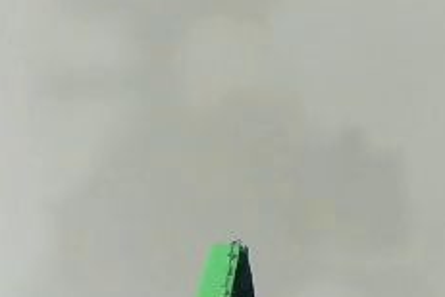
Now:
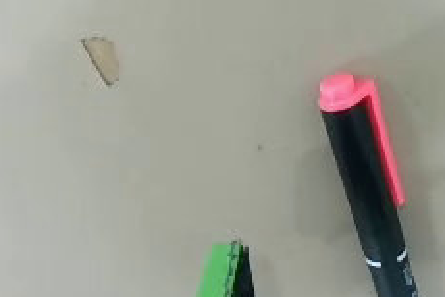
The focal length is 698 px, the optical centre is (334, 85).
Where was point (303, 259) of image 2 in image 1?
out of view
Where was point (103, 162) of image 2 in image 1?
out of view
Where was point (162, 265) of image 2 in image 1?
out of view
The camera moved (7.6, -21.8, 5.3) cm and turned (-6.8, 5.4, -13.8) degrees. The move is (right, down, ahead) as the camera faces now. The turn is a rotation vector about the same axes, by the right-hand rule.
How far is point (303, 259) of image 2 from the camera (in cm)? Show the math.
Match in image 1: out of view, so can't triangulate
Depth by eye ≈ 17.8 cm
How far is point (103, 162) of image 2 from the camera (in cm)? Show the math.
Match in image 1: out of view, so can't triangulate
Depth by eye ≈ 16.6 cm
